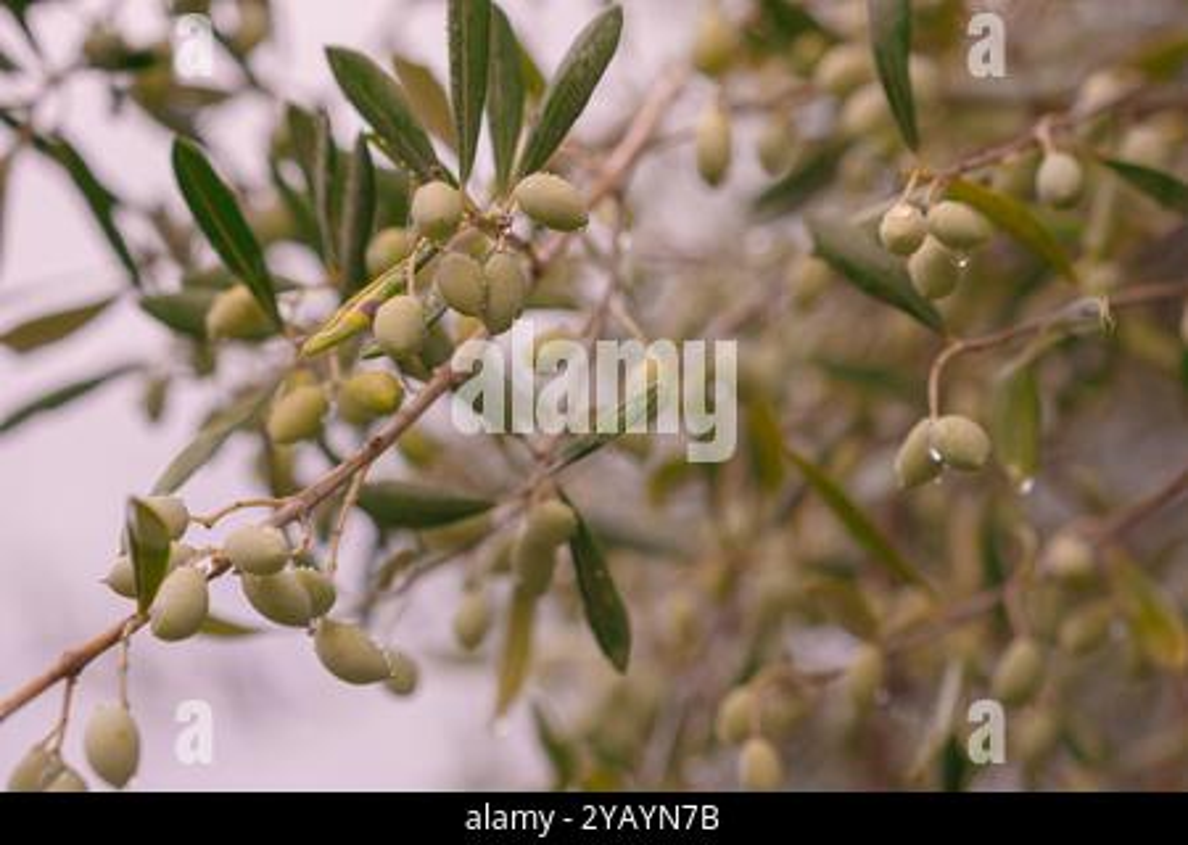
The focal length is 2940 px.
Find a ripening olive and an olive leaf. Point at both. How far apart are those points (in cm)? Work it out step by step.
Ripening olive: pixel (714, 146), depth ≈ 74.8 cm
Olive leaf: pixel (223, 223), depth ≈ 66.7 cm
Gap in the image plane ≈ 11.7 cm
Depth gap = 74.8 - 66.7 = 8.1 cm
Straight-line distance = √(gap in the image plane² + depth gap²) = √(11.7² + 8.1²) = 14.2 cm
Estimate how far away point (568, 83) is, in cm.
61.7
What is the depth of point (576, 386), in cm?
69.9
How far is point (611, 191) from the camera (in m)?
0.74
